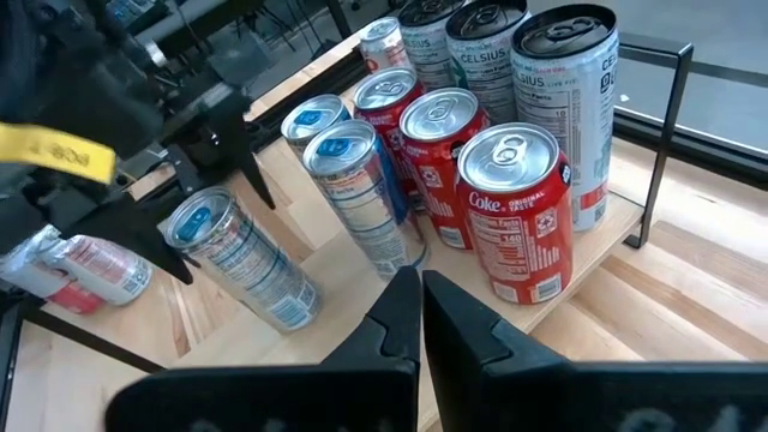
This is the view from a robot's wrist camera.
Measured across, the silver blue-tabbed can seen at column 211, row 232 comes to 4.6 cm.
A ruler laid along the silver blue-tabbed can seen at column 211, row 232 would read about 14.1 cm.
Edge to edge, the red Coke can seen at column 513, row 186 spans 5.8 cm.
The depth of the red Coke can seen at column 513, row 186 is 20.1 cm.
